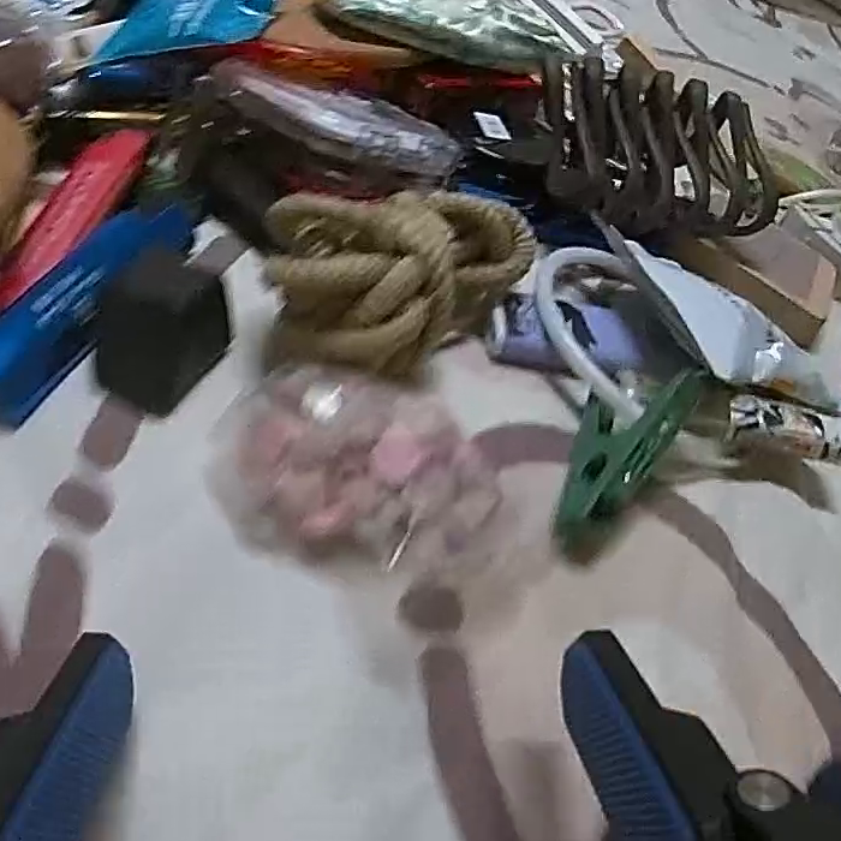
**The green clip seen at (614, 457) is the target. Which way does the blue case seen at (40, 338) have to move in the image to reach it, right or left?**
right

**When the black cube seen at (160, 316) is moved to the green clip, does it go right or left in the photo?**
right

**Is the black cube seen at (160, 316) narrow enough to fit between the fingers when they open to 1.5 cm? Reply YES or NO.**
NO

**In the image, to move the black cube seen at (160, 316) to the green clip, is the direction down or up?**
down

